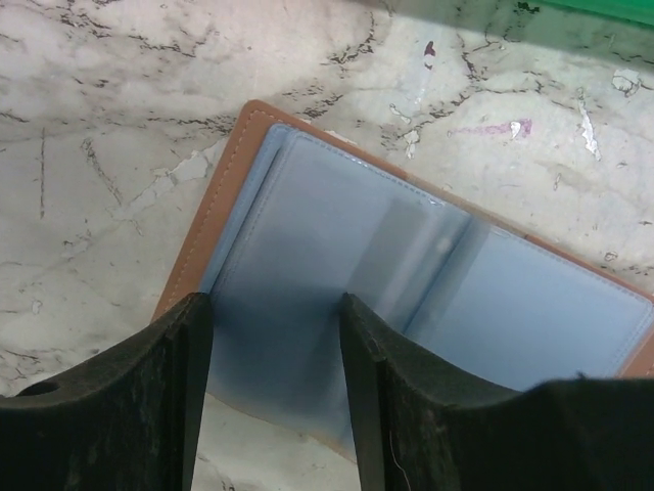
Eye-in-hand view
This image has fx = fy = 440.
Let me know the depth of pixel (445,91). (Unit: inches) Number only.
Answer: 5.8
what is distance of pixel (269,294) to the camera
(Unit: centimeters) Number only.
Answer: 15.2
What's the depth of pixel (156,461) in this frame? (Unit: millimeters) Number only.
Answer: 90
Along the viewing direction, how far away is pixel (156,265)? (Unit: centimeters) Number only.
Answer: 15.9
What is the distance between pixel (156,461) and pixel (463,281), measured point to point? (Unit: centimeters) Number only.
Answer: 10.6
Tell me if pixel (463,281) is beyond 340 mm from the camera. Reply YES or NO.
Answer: NO.
